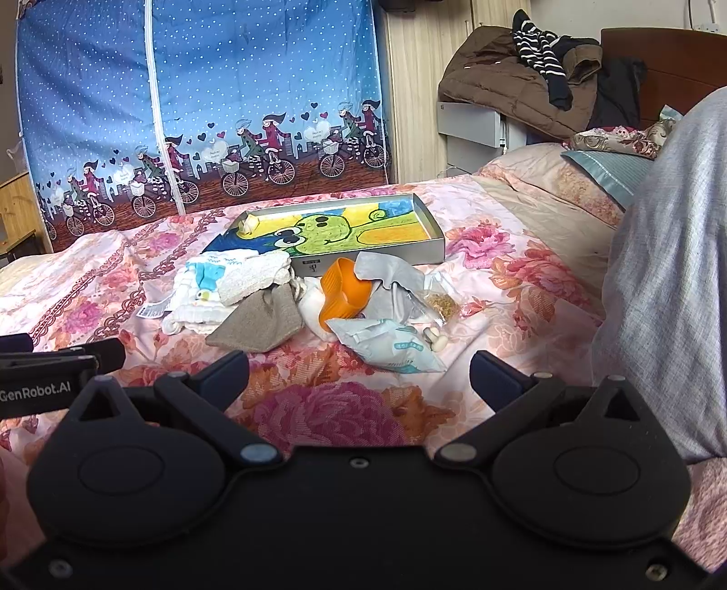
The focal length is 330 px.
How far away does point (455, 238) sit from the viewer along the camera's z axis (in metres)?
0.524

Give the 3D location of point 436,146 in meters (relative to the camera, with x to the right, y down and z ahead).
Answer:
(0.307, -0.528, 1.276)

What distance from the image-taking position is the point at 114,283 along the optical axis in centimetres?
48.7

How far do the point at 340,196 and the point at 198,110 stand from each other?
2.262 ft

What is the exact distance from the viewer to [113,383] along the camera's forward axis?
0.230 feet

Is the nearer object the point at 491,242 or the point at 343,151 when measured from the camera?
the point at 491,242

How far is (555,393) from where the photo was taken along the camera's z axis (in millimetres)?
75

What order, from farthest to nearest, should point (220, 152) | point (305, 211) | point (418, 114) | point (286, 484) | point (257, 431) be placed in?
point (418, 114), point (220, 152), point (305, 211), point (257, 431), point (286, 484)

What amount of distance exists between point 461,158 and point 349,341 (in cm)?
108.4

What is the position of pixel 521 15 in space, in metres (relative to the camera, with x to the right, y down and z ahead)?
(0.670, -1.094, 0.971)

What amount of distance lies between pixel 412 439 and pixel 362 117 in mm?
1179

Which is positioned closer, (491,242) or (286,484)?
(286,484)

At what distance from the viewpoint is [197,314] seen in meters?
0.372

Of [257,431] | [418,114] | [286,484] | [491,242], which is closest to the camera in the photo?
[286,484]

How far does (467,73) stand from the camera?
919mm

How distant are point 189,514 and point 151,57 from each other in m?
1.325

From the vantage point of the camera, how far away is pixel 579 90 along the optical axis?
0.693 metres

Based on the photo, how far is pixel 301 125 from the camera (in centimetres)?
111.4

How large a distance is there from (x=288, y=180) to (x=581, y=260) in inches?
40.43

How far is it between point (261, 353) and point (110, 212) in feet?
3.885

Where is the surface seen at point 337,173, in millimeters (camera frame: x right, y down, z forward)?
(-89, -393, 1244)

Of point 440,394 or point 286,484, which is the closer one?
point 286,484

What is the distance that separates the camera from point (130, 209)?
1072 millimetres
